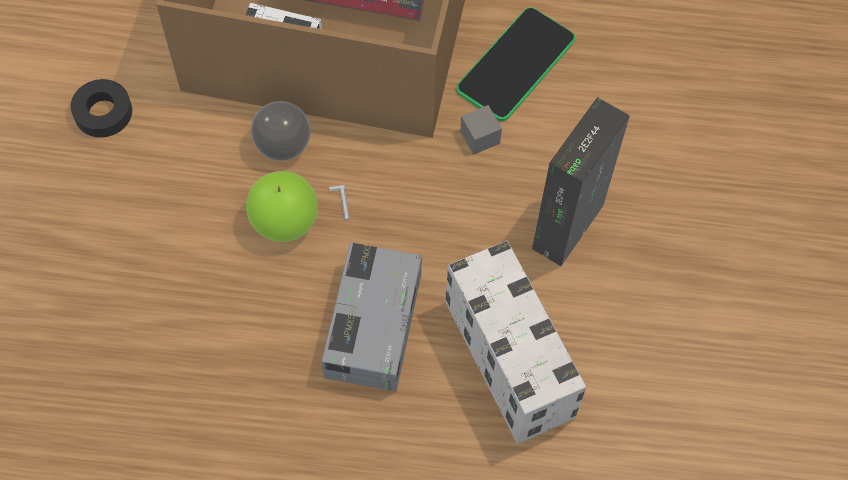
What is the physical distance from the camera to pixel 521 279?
4.446 ft

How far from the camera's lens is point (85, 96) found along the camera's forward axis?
153.5 cm

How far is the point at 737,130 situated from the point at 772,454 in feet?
1.267

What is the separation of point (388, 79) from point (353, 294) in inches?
9.37

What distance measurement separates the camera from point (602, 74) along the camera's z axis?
1.580m

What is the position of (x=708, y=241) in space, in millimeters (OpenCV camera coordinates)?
(316, 2, 1487)

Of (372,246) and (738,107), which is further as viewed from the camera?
(738,107)

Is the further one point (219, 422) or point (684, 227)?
point (684, 227)

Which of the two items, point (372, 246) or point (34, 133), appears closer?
point (372, 246)

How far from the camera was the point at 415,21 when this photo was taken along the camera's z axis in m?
1.606

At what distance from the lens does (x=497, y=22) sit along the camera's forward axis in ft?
5.283

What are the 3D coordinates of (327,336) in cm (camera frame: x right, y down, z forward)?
(-9.9, 9.9, 137.8)

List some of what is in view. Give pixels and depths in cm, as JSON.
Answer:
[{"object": "cube", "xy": [480, 129], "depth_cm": 150.6}, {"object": "ball", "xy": [280, 131], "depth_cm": 146.9}]

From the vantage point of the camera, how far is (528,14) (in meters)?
1.606

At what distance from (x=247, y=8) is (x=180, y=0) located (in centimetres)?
15.0

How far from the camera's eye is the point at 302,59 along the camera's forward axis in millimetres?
1447

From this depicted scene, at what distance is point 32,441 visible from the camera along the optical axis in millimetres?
1377

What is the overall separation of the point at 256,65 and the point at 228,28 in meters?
0.068
